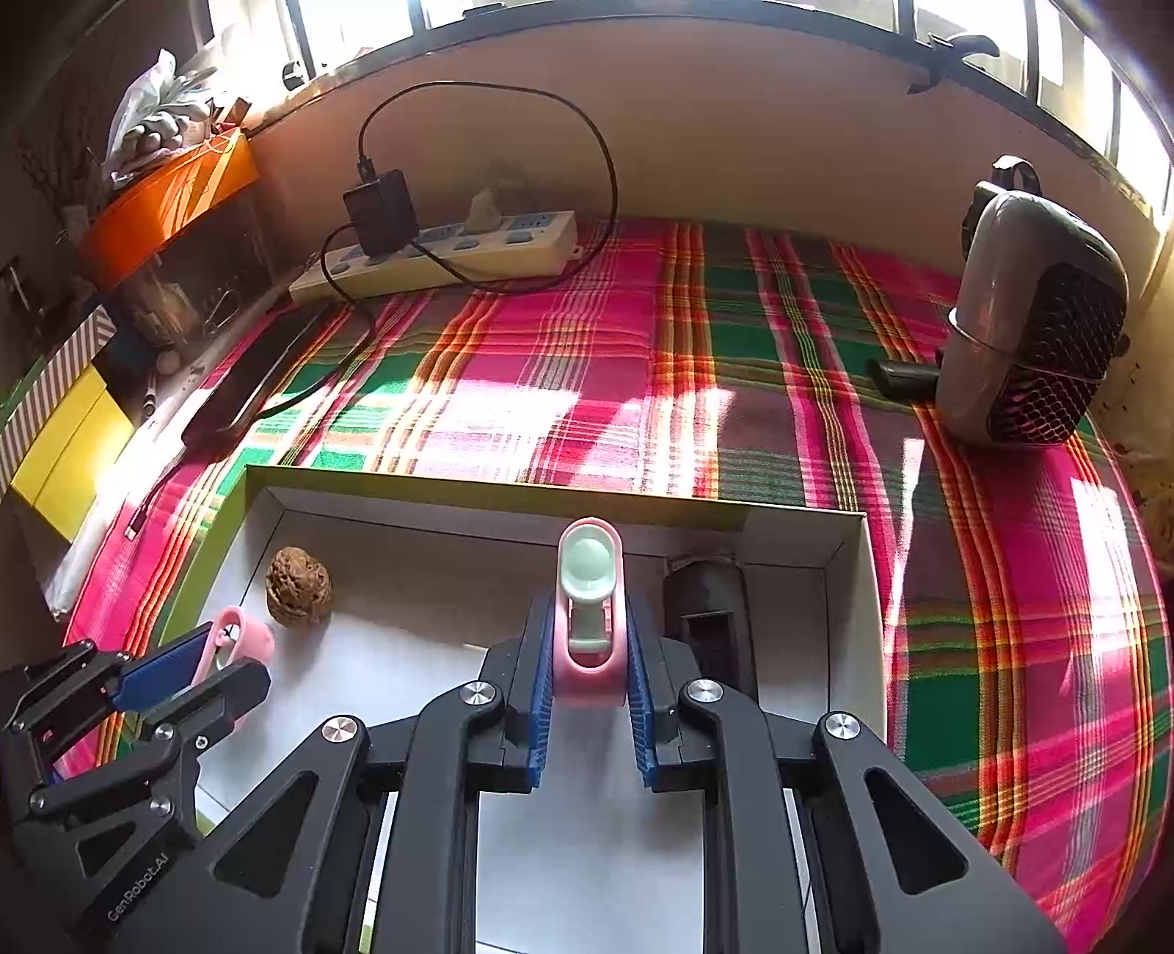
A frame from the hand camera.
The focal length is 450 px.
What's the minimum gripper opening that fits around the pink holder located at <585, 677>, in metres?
0.018 metres
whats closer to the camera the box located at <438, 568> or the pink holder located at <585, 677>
the pink holder
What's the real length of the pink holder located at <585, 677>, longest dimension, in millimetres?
50 millimetres
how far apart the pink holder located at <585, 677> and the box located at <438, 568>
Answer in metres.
0.081 metres
